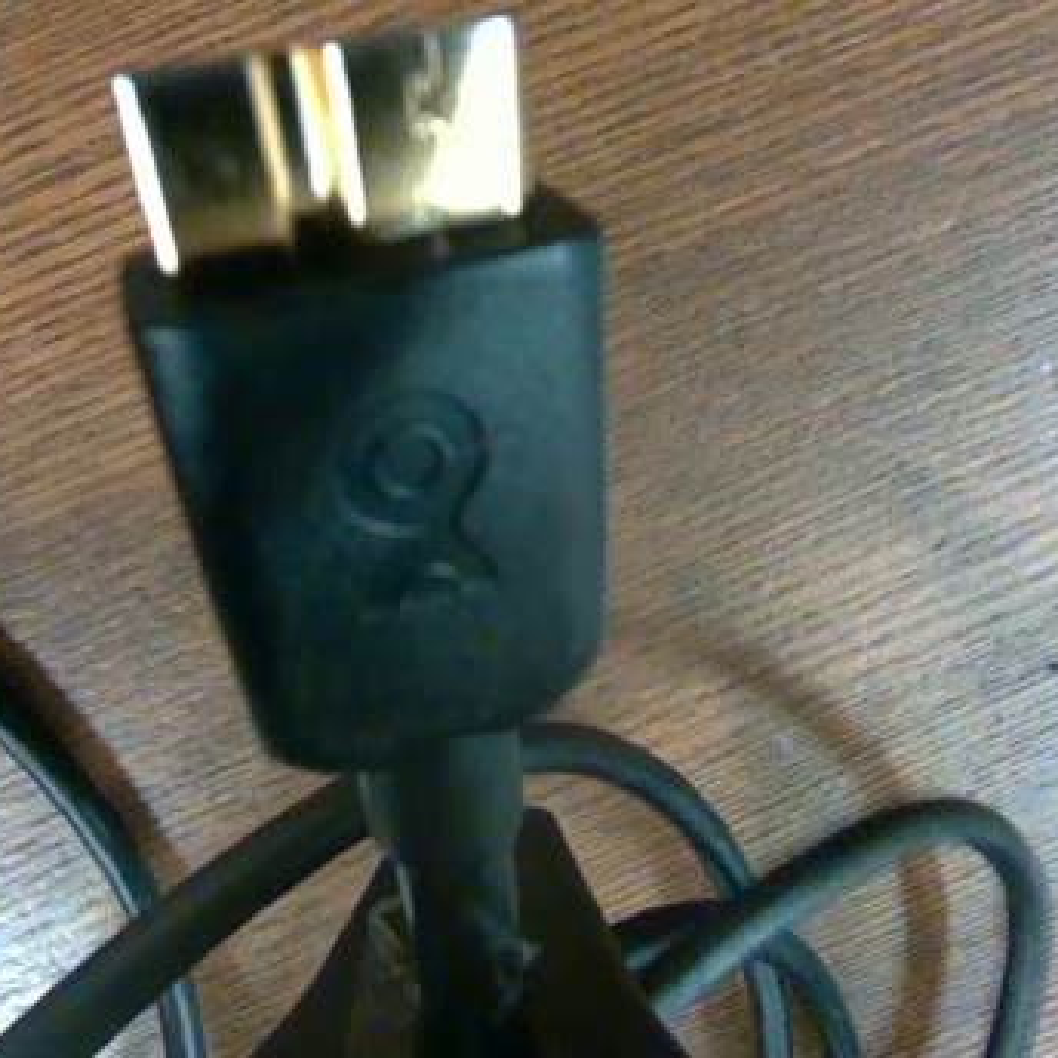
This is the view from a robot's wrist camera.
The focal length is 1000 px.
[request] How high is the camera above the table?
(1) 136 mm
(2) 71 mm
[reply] 1
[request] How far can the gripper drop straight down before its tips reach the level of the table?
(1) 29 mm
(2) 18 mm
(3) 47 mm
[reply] 3
